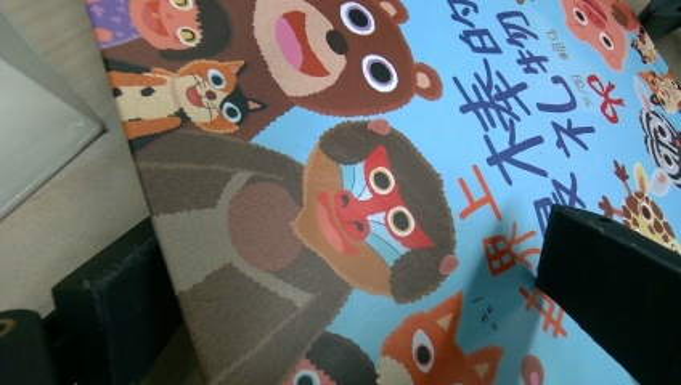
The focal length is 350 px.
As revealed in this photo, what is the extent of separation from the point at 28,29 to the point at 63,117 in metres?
0.031

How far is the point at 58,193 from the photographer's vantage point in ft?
0.298

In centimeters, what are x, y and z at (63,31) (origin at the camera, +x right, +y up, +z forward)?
(-8.4, 4.9, 10.5)

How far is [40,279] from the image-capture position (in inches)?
3.30

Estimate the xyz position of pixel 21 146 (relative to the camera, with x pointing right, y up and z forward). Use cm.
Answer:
(-8.3, 1.2, 9.0)

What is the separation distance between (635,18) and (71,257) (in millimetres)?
269

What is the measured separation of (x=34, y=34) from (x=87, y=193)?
0.052 metres

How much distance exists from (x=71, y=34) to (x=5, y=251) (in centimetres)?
6.6

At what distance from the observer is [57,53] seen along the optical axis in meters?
0.102

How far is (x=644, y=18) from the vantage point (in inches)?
7.40

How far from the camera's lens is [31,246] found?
0.085 metres

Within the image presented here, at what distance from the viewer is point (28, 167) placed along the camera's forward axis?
90mm

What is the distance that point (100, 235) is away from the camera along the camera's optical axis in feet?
0.300

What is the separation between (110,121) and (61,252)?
3.9 centimetres

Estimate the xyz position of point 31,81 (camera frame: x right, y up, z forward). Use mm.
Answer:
(-85, 31, 95)

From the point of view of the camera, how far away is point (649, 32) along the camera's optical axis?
188mm

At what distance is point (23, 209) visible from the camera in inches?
3.42
